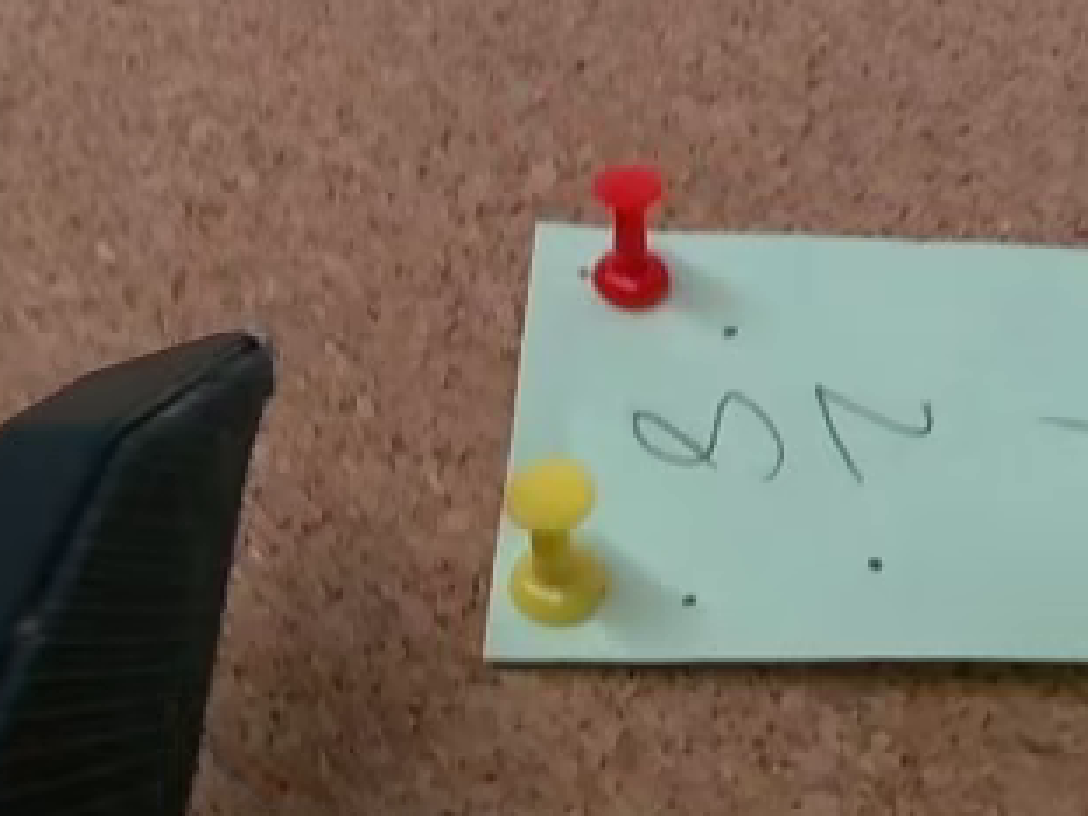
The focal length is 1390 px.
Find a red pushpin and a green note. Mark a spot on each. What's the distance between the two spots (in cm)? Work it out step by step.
Red pushpin: pixel (627, 232), depth ~ 13.0 cm
Green note: pixel (918, 443), depth ~ 12.1 cm
Offset across the image ~ 3.1 cm
Depth offset = 13.0 - 12.1 = 0.9 cm
Total distance = sqrt(offset across the image**2 + depth offset**2) = sqrt(3.1**2 + 0.9**2) = 3.2 cm
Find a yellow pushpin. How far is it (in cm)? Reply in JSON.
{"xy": [554, 541], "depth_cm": 10.4}
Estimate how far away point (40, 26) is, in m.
0.169
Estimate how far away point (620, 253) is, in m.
0.132
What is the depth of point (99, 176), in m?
0.148
